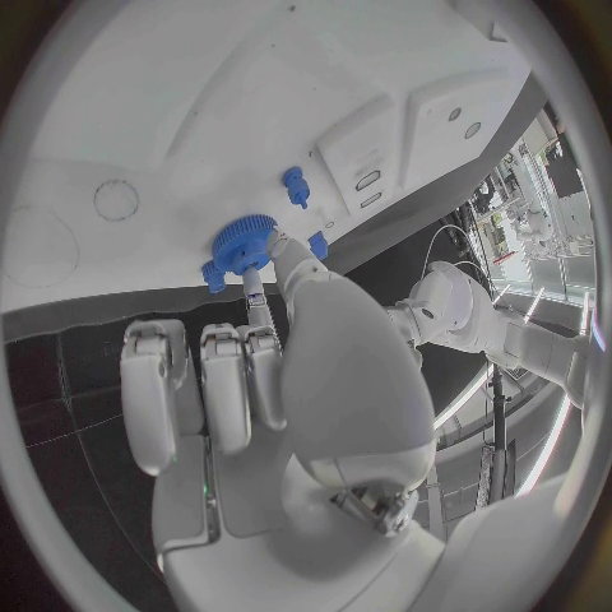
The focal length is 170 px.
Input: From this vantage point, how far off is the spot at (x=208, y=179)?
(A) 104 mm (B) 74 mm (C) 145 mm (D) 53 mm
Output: (B) 74 mm
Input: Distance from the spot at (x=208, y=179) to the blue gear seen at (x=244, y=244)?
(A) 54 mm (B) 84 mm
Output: (A) 54 mm
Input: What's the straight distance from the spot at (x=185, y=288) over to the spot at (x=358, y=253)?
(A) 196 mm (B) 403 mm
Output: (B) 403 mm
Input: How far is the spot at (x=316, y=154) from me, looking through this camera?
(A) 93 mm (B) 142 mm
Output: (A) 93 mm
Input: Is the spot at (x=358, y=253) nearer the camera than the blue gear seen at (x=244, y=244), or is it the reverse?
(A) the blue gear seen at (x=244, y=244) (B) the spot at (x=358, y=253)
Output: (A) the blue gear seen at (x=244, y=244)
